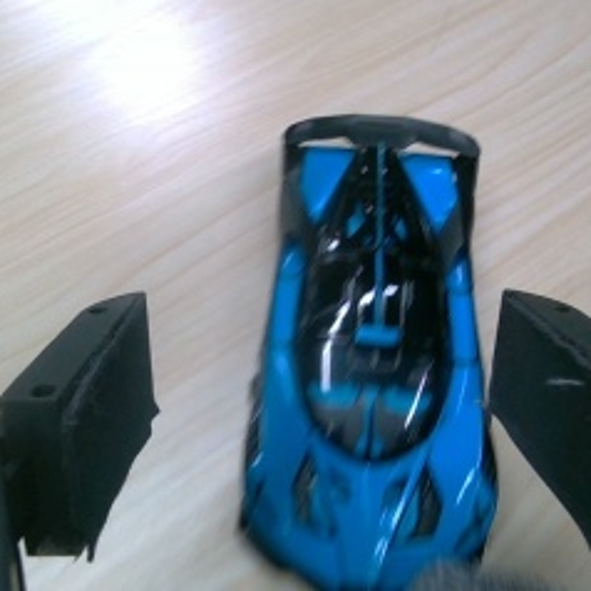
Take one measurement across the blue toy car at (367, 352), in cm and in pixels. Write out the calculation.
Real span ~ 6.2 cm
Endpoints: (264, 352), (478, 352)
Span in pixels = 478 - 264 = 214 px
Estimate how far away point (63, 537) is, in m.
0.068
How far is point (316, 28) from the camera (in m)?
0.273
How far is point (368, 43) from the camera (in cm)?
26.6
